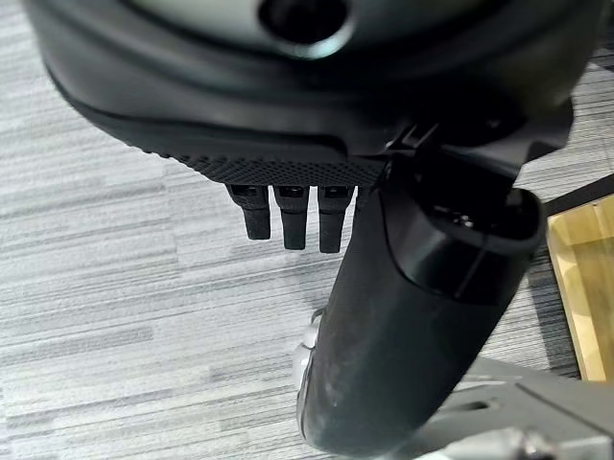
Q: From this vantage point, how far off is the spot at pixel [18, 68]? Tell me briefly.
A: I'd say 0.608 meters.
Q: 1.1 meters — is the spot at pixel [35, 148] closer than that to the camera? Yes or no?
A: yes
Q: If I'm looking through this camera, how far away is the spot at pixel [362, 165]? Tell me briefly.
A: 0.068 meters, roughly.
